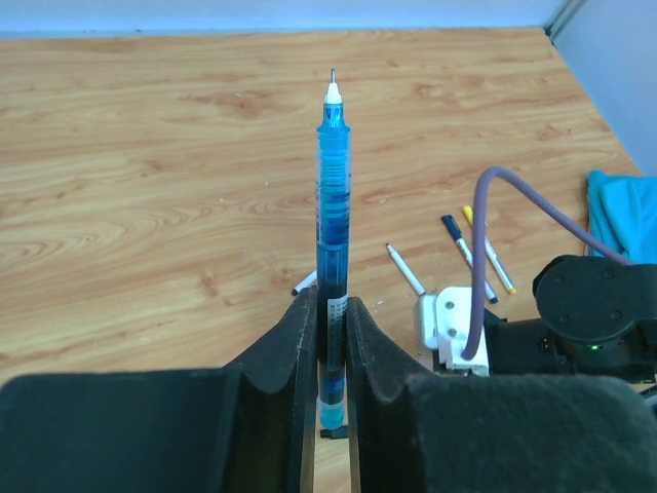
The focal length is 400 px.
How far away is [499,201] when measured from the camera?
62.3cm

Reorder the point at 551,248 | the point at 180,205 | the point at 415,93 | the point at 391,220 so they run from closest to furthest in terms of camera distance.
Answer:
the point at 180,205 < the point at 391,220 < the point at 551,248 < the point at 415,93

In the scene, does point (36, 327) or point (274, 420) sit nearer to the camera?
point (274, 420)

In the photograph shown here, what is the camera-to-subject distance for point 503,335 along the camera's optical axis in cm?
32.8

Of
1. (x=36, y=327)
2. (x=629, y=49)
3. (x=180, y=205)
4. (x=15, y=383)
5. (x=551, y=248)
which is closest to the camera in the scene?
(x=15, y=383)

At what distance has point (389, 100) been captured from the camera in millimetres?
666

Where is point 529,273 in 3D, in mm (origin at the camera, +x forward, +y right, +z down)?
(578, 281, 34)

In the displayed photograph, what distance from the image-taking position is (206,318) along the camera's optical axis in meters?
0.455

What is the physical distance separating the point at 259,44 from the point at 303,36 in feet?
0.269

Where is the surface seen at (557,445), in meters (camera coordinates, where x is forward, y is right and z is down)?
(0.031, 0.017, 0.015)

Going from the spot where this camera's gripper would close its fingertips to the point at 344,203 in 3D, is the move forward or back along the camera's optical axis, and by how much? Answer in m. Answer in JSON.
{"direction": "back", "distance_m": 0.039}

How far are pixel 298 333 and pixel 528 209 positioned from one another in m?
0.621

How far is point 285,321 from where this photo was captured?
110mm

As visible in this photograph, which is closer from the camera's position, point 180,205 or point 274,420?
point 274,420

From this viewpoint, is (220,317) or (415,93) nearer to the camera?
(220,317)

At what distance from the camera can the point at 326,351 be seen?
0.420ft

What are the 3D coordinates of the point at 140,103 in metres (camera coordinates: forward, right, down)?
(0.558, -0.273, -0.206)

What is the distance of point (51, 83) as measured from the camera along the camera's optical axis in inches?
21.29

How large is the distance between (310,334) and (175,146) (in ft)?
1.674

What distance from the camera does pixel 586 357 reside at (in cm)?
24.9

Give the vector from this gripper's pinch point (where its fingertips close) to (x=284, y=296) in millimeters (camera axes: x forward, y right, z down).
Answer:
(336, -60, 37)

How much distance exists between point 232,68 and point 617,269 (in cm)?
58.5

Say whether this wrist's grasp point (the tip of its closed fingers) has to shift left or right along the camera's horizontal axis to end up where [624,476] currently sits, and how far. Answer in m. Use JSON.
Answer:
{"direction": "right", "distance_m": 0.022}

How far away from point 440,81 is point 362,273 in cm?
41.5

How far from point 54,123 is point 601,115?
93.1 centimetres

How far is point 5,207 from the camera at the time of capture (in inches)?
18.02

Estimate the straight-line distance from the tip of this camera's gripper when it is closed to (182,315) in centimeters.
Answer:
35.1
